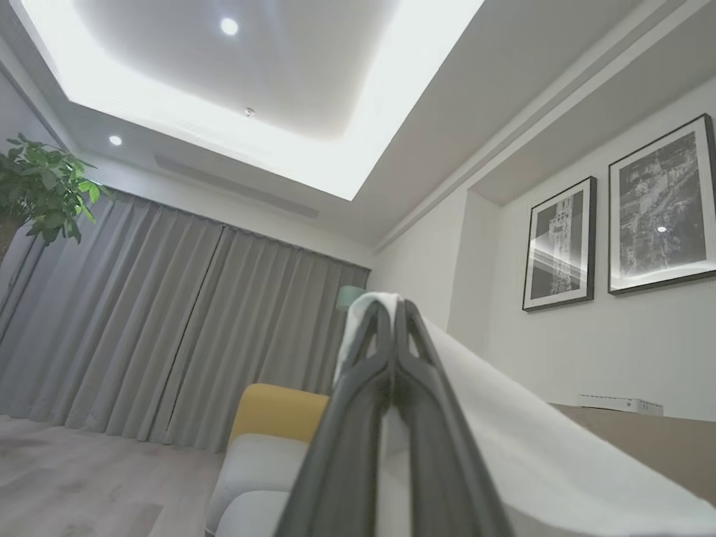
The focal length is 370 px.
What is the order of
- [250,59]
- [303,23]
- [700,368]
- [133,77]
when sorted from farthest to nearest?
1. [133,77]
2. [250,59]
3. [303,23]
4. [700,368]

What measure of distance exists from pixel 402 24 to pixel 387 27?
8.3cm

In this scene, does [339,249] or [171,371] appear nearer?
[171,371]

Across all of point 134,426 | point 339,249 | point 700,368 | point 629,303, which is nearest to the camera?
point 700,368

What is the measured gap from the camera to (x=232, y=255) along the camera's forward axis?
146.52 inches

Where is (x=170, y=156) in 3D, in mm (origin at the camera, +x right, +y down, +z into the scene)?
(-1661, -992, 3421)

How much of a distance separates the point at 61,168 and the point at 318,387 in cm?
272.0

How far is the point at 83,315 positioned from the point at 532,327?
352.3cm

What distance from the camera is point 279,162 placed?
3184mm

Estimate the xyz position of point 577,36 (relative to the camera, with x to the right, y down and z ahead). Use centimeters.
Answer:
(102.0, -108.3, 161.8)

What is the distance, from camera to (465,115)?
7.184ft

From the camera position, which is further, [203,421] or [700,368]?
[203,421]

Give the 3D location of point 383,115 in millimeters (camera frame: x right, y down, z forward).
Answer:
(176, -1012, 2443)

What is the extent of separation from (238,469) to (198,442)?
1.893m

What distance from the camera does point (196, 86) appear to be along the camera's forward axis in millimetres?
2682

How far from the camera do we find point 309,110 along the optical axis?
2.624m

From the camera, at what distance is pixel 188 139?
10.156 ft

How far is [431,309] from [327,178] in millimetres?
1549

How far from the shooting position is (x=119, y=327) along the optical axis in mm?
3285

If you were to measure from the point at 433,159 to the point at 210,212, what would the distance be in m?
2.277

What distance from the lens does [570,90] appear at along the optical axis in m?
1.695

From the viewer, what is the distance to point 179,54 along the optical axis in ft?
8.066
